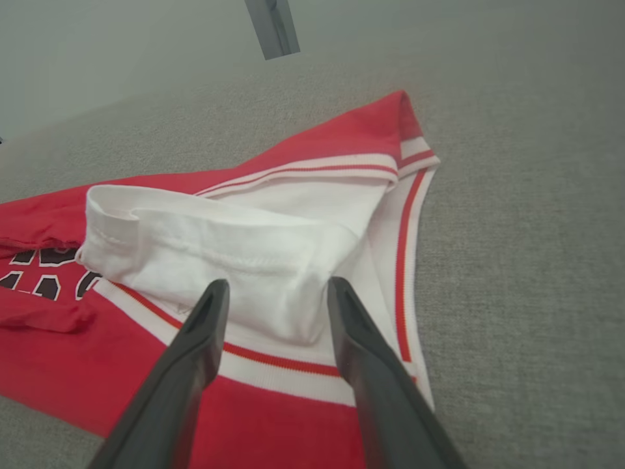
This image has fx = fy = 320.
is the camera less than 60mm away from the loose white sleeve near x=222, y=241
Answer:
no
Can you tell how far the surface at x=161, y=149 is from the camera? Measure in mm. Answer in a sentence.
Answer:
As far as I can tell, the surface at x=161, y=149 is 264mm from the camera.
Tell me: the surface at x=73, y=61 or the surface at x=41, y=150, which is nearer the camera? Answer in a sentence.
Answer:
Between the surface at x=73, y=61 and the surface at x=41, y=150, the one closer to the camera is the surface at x=41, y=150.
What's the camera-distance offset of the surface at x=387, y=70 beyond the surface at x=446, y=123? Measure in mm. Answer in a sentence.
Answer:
The depth of the surface at x=387, y=70 exceeds that of the surface at x=446, y=123 by 64mm.
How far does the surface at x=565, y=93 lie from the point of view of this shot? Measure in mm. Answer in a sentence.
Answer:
From the viewpoint of this photo, the surface at x=565, y=93 is 196mm away.
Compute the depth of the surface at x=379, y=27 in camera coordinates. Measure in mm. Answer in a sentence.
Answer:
Seen from the camera, the surface at x=379, y=27 lies at a depth of 580mm.
